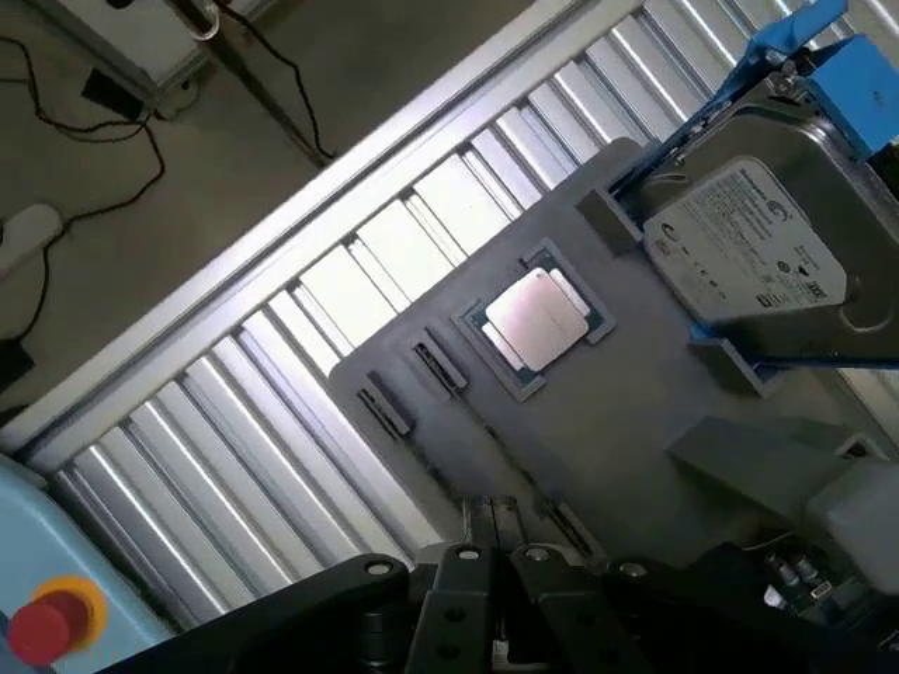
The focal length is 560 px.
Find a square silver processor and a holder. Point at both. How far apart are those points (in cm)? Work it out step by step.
Square silver processor: pixel (535, 316), depth ≈ 27.7 cm
Holder: pixel (620, 420), depth ≈ 29.0 cm
Offset in the image plane ≈ 7.1 cm
Depth offset = 29.0 - 27.7 = 1.3 cm
Distance = √(offset in the image plane² + depth offset²) = √(7.1² + 1.3²) = 7.2 cm
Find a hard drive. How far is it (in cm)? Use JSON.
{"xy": [753, 238], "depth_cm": 19.7}
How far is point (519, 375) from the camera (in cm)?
28.2
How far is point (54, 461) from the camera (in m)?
0.302
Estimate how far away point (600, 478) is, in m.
0.290
